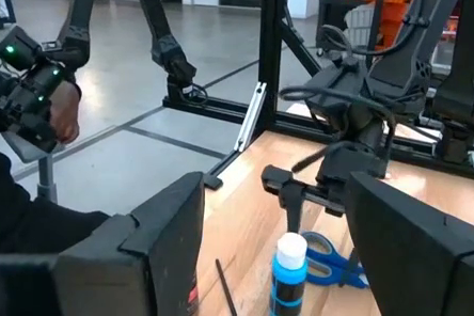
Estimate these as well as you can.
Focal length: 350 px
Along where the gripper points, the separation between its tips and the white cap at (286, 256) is 0.148m.
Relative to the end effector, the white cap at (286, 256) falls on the right.
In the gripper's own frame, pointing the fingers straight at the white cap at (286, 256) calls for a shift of 0.030m right and 0.160m down.
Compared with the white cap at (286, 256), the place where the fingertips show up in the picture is higher.
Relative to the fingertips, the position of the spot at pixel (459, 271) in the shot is lower.
